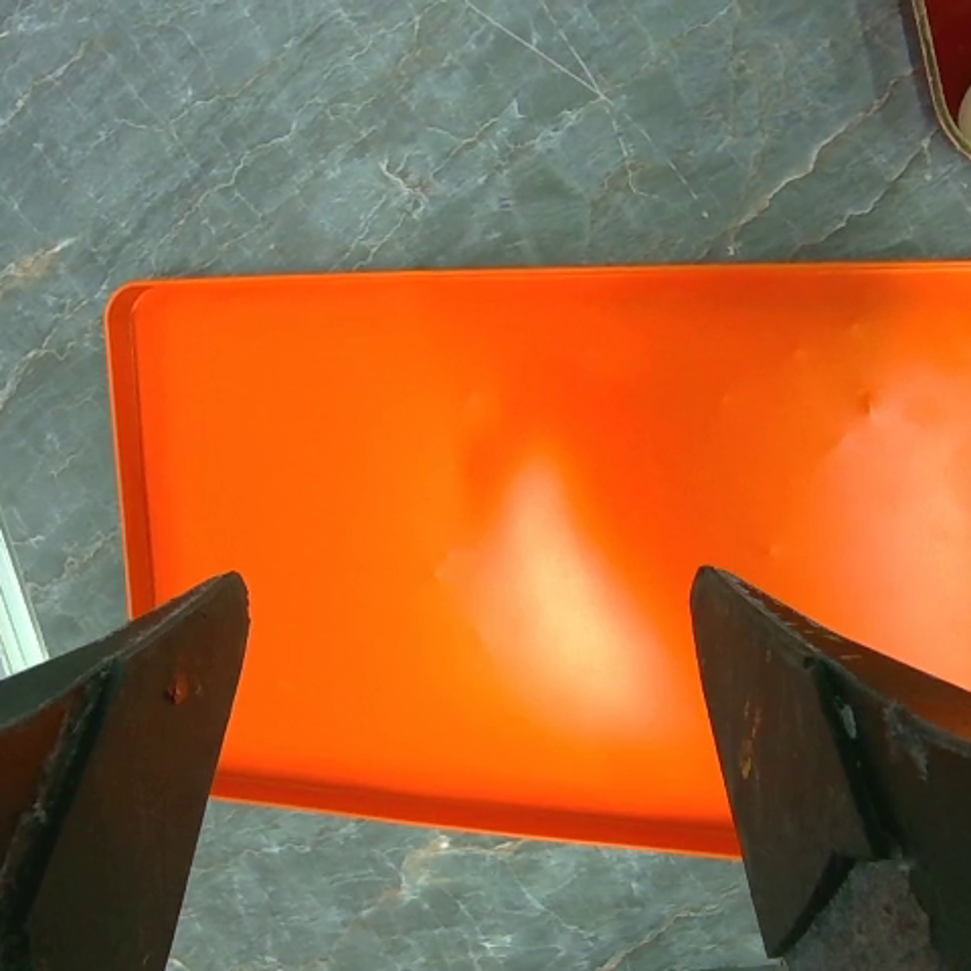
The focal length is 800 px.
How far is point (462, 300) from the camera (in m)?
0.276
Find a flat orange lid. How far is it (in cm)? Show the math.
Pixel: (587, 466)
Edge pixels: (597, 269), (608, 844)
Size in the image = sqrt((608 - 597)^2 + (844 - 269)^2) = 575 px
Real size ≈ 20.8 cm
Depth = focal length * real size / size in the image = 800 * 20.8 / 575 = 28.9 cm
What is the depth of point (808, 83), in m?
0.244
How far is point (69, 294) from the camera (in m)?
0.306
